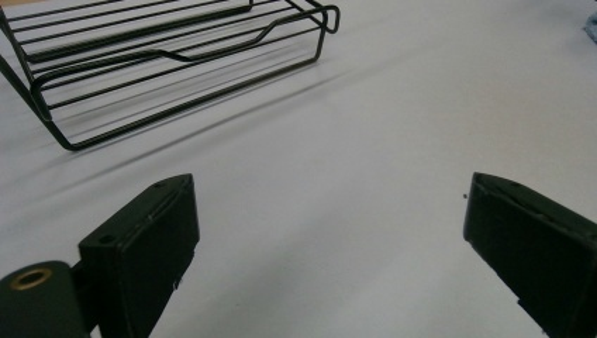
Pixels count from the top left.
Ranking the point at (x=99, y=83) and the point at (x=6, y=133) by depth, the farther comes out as the point at (x=99, y=83).
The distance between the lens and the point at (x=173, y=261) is 77 millimeters.
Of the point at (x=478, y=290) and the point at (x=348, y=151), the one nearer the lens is the point at (x=478, y=290).
